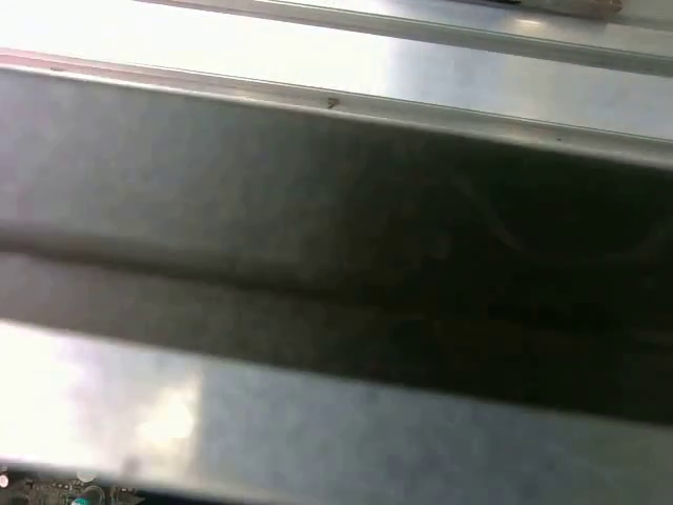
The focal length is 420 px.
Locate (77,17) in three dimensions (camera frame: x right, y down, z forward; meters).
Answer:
(-0.126, -0.117, 0.201)

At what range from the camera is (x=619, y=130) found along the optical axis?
19.8 centimetres

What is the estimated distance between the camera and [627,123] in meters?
0.198

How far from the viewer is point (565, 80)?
0.658 ft

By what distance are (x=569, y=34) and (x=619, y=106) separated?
4.3 cm

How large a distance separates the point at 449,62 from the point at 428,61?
0.010 metres

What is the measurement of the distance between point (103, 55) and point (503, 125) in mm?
198

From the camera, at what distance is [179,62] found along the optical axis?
20.2cm

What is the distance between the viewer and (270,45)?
0.662 feet

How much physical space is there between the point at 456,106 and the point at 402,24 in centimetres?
4.9

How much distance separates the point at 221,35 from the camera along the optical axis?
20.2 cm

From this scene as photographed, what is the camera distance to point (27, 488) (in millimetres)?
167

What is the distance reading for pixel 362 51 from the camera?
7.94 inches

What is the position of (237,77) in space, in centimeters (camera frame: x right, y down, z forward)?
(-4.8, -8.8, 20.2)
